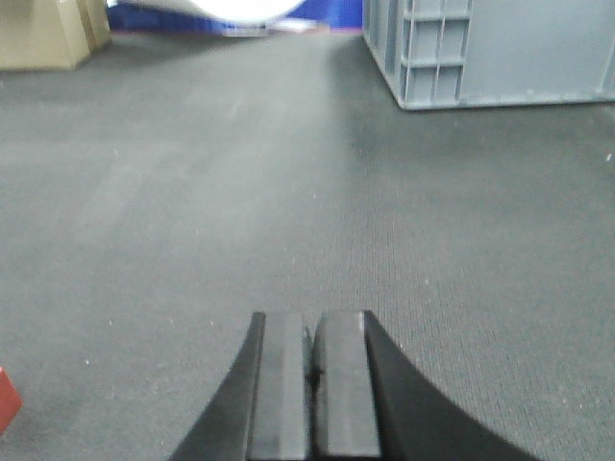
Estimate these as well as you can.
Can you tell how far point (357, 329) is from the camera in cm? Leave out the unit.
9.9
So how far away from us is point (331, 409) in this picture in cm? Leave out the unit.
8.0
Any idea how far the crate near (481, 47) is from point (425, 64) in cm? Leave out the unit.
8.3
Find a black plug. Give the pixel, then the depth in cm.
not in view
